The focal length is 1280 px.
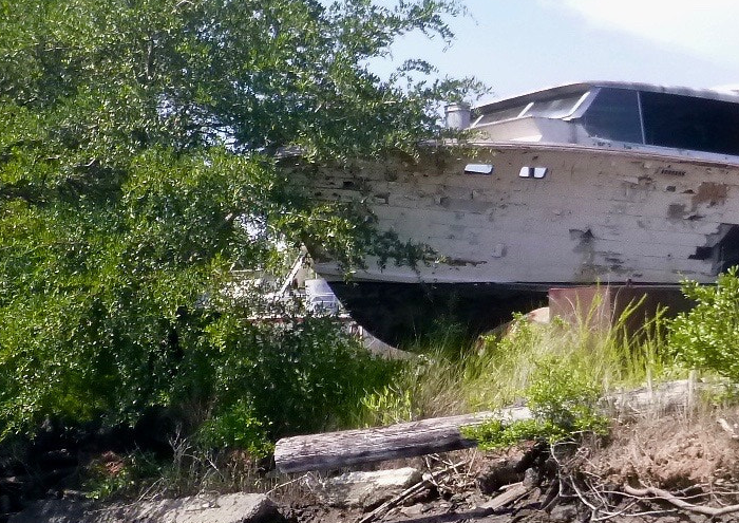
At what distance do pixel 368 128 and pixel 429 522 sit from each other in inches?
159

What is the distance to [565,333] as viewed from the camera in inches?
419

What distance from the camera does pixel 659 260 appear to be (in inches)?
512

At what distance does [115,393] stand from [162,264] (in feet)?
4.71

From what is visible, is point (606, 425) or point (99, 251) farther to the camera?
point (99, 251)

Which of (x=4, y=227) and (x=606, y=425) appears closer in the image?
(x=606, y=425)

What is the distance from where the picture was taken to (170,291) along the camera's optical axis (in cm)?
1118

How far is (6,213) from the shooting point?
12.7 meters

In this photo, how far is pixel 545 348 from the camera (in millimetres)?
10511

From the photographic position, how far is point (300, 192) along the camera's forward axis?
12.2 meters

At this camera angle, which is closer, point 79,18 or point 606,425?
point 606,425

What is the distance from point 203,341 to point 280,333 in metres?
0.77

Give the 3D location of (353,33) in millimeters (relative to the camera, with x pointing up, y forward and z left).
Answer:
(2205, 12826, 138)

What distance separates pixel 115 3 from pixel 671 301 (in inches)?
235

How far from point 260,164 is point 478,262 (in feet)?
8.25

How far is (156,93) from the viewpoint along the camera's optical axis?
12.6 meters

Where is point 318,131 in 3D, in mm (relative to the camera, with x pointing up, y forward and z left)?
(1185, 12115, 453)

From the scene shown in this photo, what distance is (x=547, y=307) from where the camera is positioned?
12.6m

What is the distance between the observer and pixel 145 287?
11403 millimetres

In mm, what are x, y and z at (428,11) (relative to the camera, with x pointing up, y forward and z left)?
(2498, 13139, -604)

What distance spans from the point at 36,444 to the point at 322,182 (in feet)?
13.4
